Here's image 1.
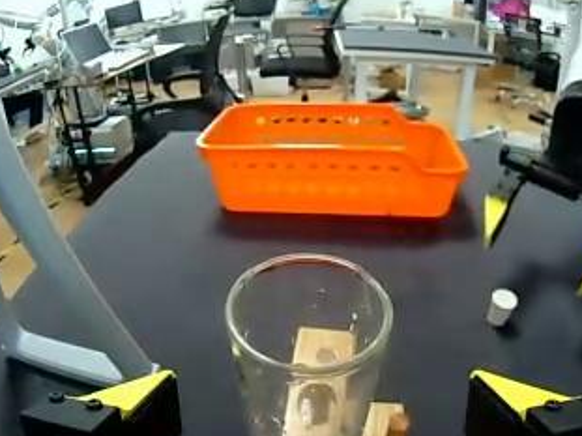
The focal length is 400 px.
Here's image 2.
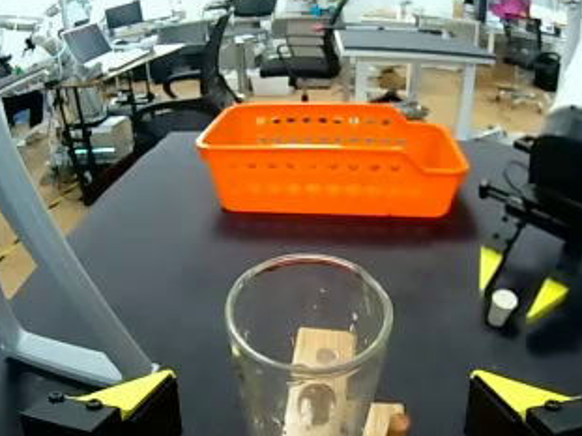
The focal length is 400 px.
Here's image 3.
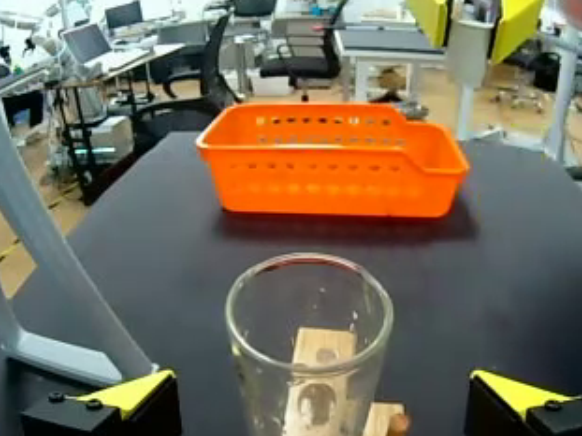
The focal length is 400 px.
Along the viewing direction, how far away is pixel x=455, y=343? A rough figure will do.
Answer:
0.3 metres
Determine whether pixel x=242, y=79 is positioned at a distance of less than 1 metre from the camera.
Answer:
no
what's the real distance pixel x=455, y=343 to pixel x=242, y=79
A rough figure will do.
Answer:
2.3 metres
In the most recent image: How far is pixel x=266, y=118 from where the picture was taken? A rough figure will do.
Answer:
0.5 metres
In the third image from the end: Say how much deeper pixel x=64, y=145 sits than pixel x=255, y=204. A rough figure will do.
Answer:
2.1 metres
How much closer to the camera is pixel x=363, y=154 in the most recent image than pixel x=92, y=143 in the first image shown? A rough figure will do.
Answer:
2.0 metres
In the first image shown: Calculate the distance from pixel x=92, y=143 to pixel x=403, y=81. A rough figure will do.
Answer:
2.8 metres
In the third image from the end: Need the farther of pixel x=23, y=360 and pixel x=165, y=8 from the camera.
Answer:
pixel x=165, y=8
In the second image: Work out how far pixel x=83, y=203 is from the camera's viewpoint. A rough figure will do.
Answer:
2.1 metres
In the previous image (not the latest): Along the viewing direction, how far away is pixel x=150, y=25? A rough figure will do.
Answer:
4.7 metres
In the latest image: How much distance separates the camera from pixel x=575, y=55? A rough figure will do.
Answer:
1.7 metres
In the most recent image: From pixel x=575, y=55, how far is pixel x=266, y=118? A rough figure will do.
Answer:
2.2 metres
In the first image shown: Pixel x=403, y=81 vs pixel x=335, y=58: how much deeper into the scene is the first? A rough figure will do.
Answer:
1.2 metres
